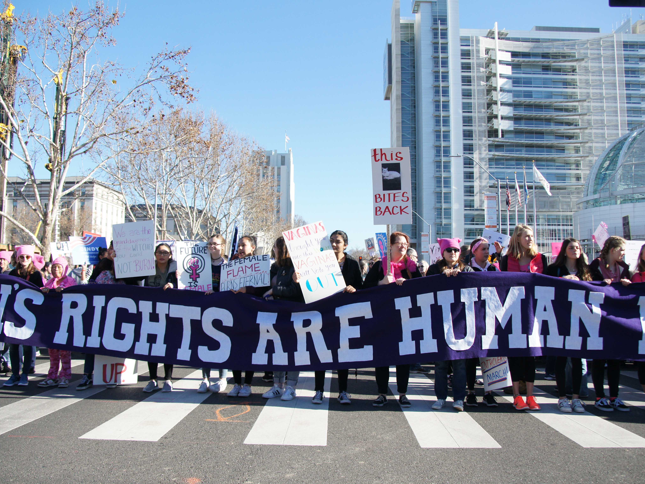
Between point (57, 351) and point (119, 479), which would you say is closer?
point (119, 479)

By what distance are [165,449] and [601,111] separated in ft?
302

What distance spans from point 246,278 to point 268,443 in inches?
98.9

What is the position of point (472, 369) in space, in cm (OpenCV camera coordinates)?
(184, 156, 599)

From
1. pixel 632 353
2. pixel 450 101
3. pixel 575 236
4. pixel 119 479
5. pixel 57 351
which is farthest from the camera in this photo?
pixel 450 101

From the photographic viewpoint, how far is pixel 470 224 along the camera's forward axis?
78798 mm

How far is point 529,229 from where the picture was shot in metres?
6.05

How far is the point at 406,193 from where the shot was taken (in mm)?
6924

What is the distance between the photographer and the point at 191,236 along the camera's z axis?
1253 inches

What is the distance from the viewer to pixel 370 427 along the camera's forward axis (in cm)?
500

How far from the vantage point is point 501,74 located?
79059 millimetres

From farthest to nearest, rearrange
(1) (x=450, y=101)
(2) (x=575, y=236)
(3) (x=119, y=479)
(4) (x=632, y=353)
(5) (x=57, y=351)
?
(1) (x=450, y=101), (2) (x=575, y=236), (5) (x=57, y=351), (4) (x=632, y=353), (3) (x=119, y=479)

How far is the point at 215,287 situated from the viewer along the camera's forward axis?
708 cm

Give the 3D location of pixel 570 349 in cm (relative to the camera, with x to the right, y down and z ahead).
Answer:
(292, 126, 576)

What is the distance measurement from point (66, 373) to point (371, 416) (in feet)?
14.2

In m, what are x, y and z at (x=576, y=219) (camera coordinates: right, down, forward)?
(31.24, -2.81, 60.12)

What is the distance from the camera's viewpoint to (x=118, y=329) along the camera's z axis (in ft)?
21.5

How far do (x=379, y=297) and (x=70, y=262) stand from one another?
1029 centimetres

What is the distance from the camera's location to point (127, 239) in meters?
6.85

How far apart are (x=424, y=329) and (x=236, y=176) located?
1124 inches

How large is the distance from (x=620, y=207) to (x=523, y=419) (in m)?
58.2

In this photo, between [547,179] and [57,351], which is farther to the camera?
[547,179]

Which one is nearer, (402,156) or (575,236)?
(402,156)
